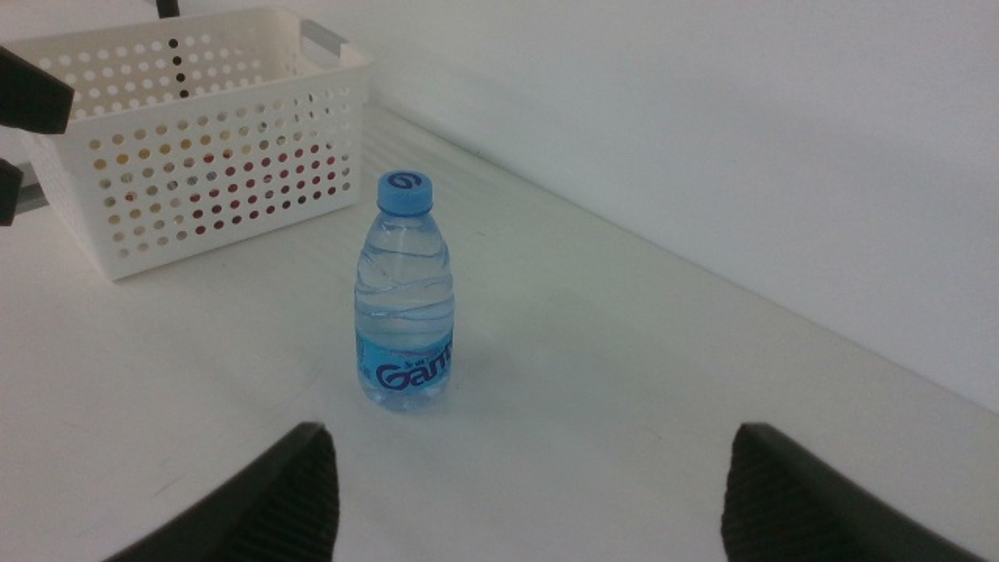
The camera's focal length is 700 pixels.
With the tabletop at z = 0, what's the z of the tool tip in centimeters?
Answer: approx. 27.4 cm
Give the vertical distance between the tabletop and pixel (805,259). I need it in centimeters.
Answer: approx. 5.1 cm
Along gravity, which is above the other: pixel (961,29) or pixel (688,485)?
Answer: pixel (961,29)
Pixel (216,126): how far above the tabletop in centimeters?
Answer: approx. 12.3 cm
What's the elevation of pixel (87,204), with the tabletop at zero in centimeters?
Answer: approx. 8.7 cm
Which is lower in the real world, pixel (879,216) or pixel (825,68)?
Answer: pixel (879,216)
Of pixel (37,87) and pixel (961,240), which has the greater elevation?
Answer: pixel (37,87)
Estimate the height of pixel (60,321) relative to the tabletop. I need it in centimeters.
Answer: approx. 0.0 cm
